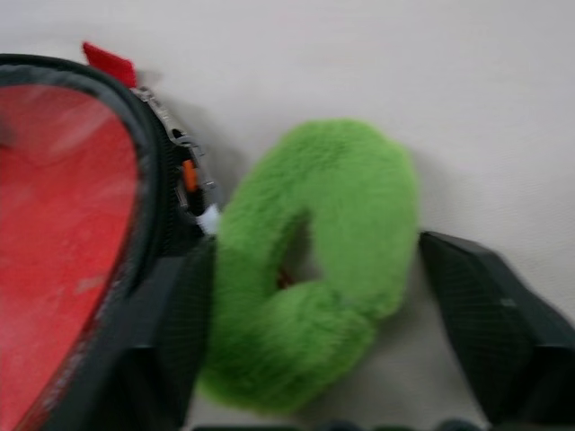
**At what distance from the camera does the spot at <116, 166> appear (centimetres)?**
12.5 cm

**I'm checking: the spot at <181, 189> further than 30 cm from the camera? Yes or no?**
no

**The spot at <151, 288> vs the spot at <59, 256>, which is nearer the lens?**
the spot at <151, 288>

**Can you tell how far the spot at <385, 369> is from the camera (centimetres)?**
9.2 cm

